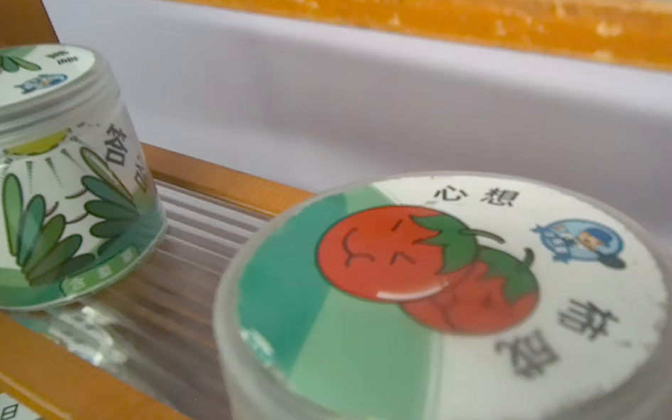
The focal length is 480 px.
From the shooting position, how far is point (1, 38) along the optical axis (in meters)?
0.32

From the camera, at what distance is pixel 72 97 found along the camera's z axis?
206 mm

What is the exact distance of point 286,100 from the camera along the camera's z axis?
467 millimetres

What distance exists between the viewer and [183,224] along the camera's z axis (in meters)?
0.27

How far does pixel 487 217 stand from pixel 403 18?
38 mm

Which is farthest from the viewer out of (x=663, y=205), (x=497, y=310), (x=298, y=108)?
(x=298, y=108)

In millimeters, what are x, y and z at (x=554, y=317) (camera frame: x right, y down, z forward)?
(33, 15, 67)

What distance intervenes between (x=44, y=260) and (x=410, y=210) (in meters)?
0.18

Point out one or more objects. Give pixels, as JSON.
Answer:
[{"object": "tomato jar", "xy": [450, 319]}]

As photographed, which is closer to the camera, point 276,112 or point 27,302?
point 27,302

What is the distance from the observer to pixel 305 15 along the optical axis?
0.10 meters

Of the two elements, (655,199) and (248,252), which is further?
(655,199)

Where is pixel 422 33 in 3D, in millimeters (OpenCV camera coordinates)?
(17, -30, 86)

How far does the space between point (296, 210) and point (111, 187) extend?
0.15 metres

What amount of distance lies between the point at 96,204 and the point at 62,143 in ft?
0.09

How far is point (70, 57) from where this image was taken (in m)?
0.23

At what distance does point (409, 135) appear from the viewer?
0.42 metres

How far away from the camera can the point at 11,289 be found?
0.23 m
